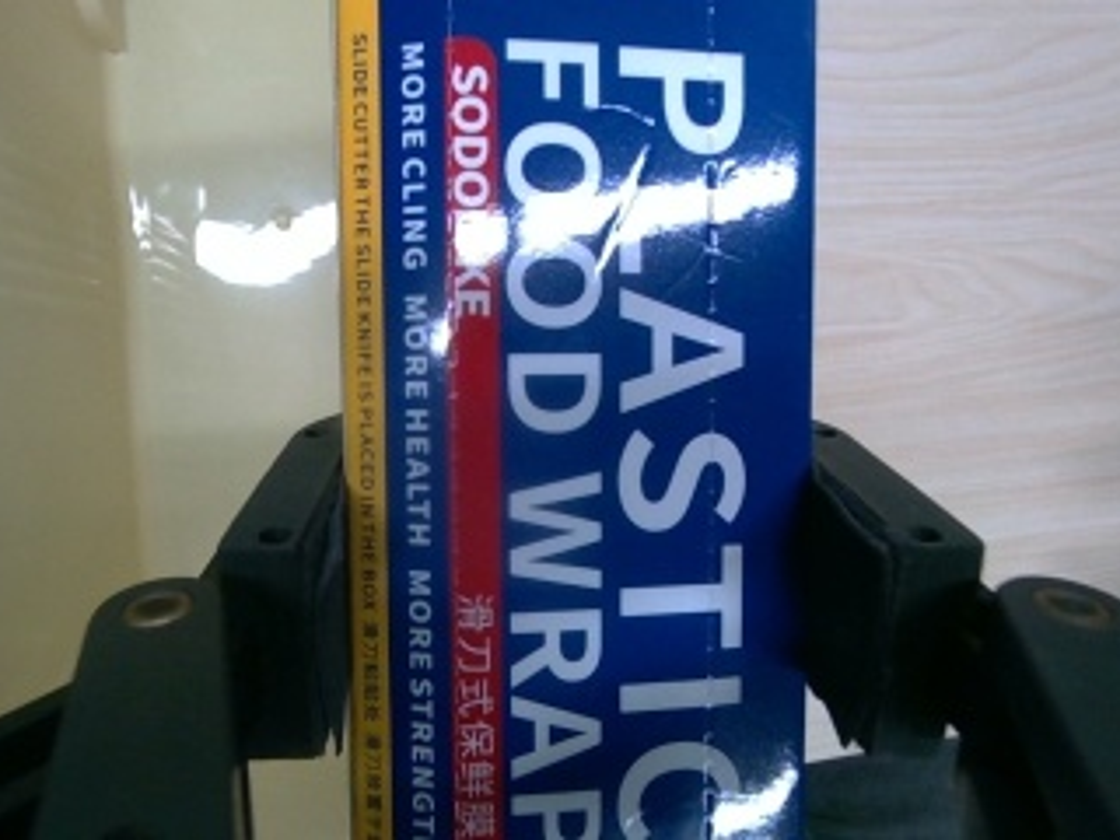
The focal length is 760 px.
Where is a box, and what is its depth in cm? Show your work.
Pixel: (575, 134)
Edges: (348, 418), (806, 418)
Size in the image = 806 - 348 = 458 px
True size ~ 5.2 cm
Distance = focal length * true size / size in the image = 760 * 5.2 / 458 = 8.6 cm
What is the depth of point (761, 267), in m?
0.086
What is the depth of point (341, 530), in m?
0.083
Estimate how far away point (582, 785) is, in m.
0.086
